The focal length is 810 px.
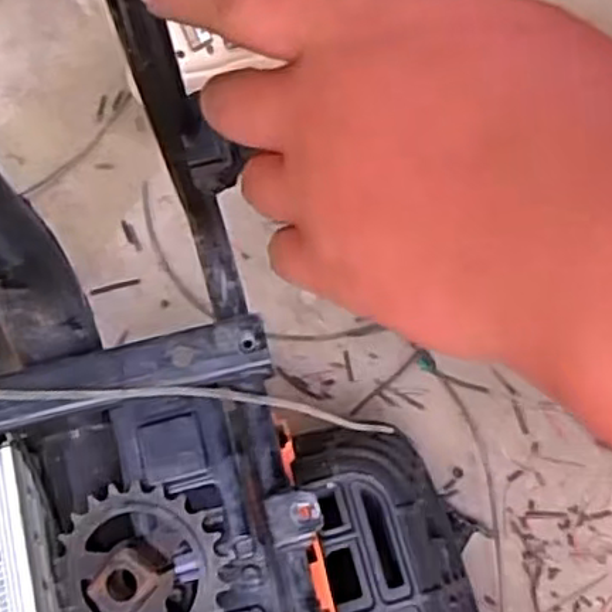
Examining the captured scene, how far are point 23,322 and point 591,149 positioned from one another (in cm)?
33.5

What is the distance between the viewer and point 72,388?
0.412m

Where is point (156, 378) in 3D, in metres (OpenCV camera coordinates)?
(-0.076, 0.037, 0.413)

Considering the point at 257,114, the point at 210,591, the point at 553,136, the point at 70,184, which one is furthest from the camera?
the point at 70,184

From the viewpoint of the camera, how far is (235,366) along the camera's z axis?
16.38 inches

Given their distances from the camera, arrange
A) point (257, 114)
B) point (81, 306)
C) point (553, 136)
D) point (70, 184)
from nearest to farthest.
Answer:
point (553, 136) → point (257, 114) → point (81, 306) → point (70, 184)

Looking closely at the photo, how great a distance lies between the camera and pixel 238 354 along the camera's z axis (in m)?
0.417

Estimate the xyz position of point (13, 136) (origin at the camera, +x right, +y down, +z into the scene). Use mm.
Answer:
(-274, -157, 782)

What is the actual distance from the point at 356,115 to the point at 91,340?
28.5 centimetres

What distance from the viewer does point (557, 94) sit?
6.70 inches

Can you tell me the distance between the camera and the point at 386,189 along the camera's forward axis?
0.188 metres

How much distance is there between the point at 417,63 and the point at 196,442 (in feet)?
0.884

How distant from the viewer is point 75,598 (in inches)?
15.72

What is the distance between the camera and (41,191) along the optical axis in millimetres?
762

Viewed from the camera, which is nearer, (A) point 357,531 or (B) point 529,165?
(B) point 529,165

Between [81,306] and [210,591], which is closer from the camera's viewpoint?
[210,591]

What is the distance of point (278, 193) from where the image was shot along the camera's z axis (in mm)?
229

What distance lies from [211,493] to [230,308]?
101mm

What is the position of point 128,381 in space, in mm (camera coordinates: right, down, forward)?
(-90, 39, 413)

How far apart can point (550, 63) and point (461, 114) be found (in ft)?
0.068

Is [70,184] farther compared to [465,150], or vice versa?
[70,184]

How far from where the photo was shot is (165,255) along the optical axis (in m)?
0.745

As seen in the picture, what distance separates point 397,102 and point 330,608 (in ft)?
1.083
